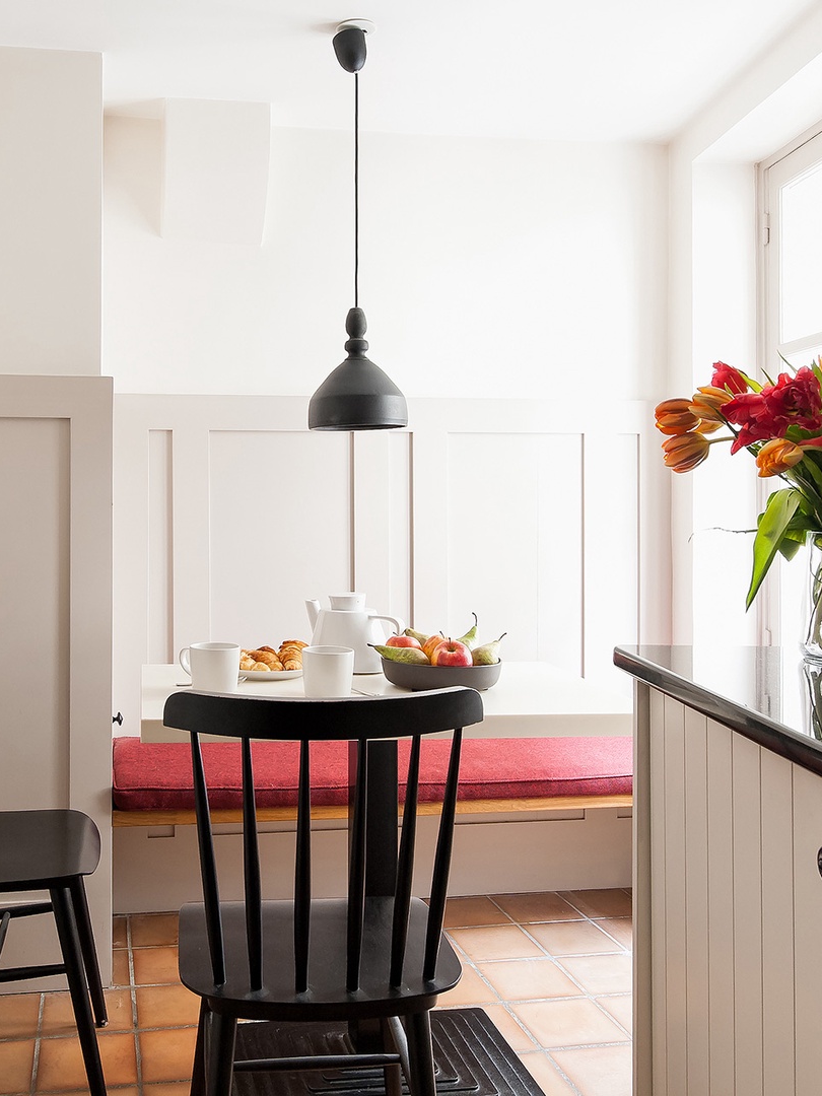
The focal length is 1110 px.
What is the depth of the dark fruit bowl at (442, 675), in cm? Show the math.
Endpoints: (382, 673), (499, 678)
True size ≈ 24.7 cm
Apparent size = √((499 - 382)² + (678 - 673)²) = 117 px
Depth = focal length × true size / apparent size = 1110 × 24.7 / 117 = 234.3 cm
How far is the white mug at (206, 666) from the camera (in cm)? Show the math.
Endpoints: (179, 661), (240, 661)
True size ≈ 12.7 cm
Apparent size = 240 - 179 = 61 px
Depth = focal length × true size / apparent size = 1110 × 12.7 / 61 = 231.1 cm
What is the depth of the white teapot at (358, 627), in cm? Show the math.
Endpoints: (306, 608), (380, 657)
True size ≈ 20.4 cm
Apparent size = √((380 - 306)² + (657 - 608)²) = 89 px
Depth = focal length × true size / apparent size = 1110 × 20.4 / 89 = 254.4 cm
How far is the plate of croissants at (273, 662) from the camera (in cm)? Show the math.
Endpoints: (239, 665), (301, 657)
True size ≈ 15.1 cm
Apparent size = √((301 - 239)² + (665 - 657)²) = 63 px
Depth = focal length × true size / apparent size = 1110 × 15.1 / 63 = 266.0 cm
